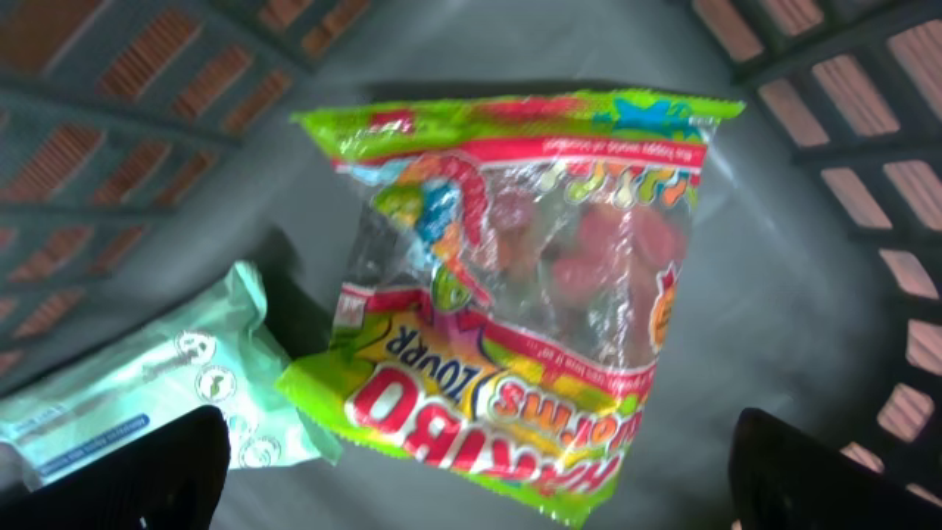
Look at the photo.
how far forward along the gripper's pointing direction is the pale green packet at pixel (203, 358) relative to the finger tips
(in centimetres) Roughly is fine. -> Close to 7 cm.
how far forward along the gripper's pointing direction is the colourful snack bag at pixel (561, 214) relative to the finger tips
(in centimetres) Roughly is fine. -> Close to 7 cm.
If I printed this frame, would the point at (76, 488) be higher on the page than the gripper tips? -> No.
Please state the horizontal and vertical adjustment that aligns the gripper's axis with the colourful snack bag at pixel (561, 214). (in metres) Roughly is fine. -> Move the gripper 0.03 m right and 0.02 m up.
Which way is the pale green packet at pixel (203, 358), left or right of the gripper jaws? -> That's left.
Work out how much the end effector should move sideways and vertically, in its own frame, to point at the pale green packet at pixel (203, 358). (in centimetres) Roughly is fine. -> The sideways and vertical offset from the gripper's axis to the pale green packet at pixel (203, 358) is 9 cm left and 3 cm down.
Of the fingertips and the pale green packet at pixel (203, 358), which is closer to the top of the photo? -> The pale green packet at pixel (203, 358) is closer to the top edge than the fingertips.
